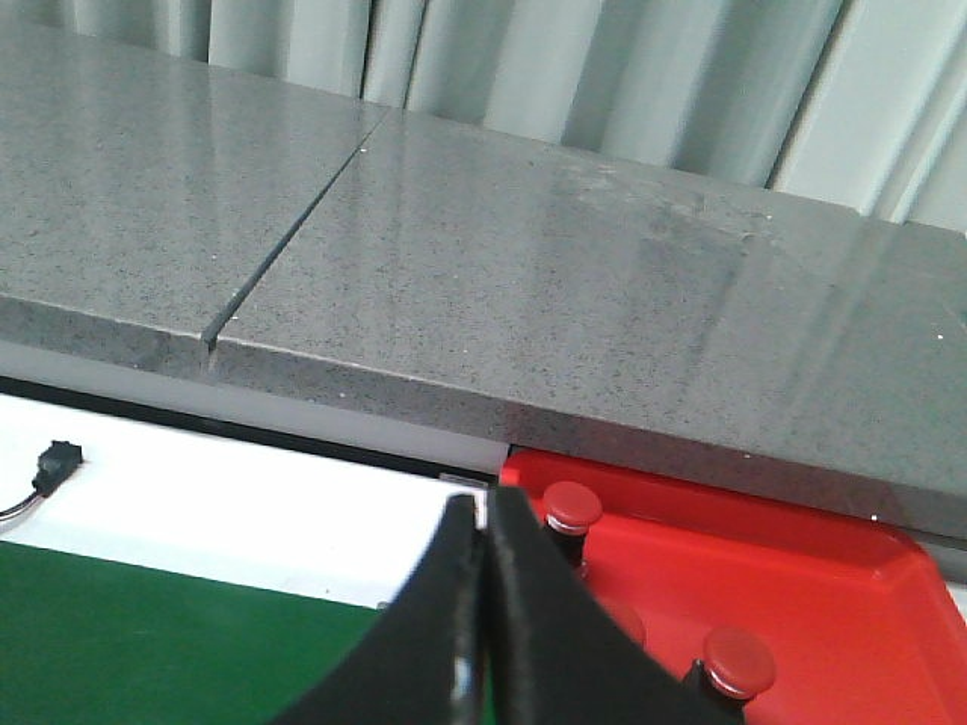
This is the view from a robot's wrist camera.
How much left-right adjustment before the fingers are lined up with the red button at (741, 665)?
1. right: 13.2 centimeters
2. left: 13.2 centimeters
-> 1. right: 13.2 centimeters
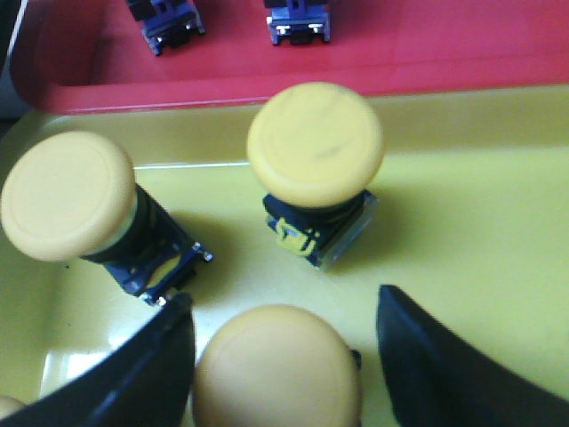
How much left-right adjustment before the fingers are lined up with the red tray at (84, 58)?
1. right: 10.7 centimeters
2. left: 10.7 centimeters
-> 2. left: 10.7 centimeters
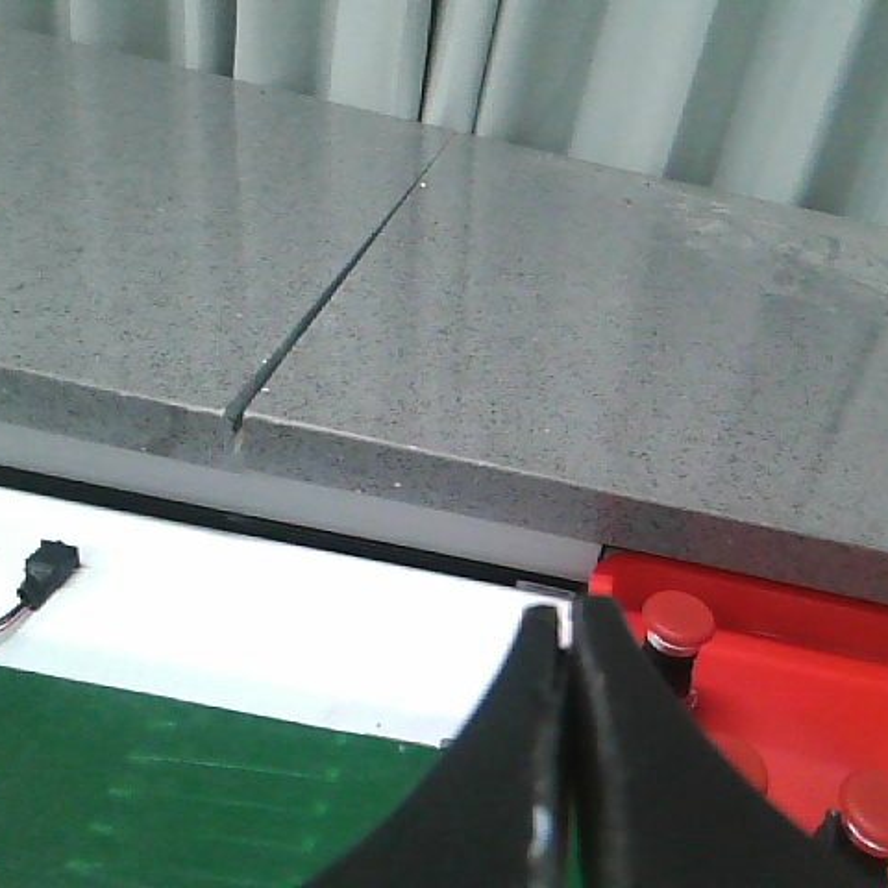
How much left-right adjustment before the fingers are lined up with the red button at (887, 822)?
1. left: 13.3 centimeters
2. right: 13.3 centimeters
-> 2. right: 13.3 centimeters
